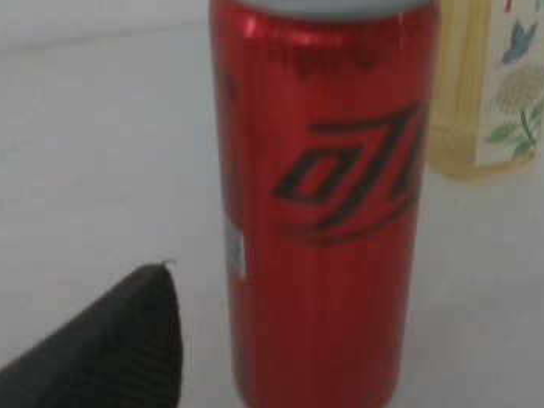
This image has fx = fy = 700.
What distance separates the can at (324, 8) from the camera?
Answer: 150 millimeters
Which vertical way does the arm shift, in its camera's picture, to aim straight at the can at (324, 8)?
Answer: up
how far left-right is the can at (324, 8) relative to the hand
Answer: left 14 millimeters
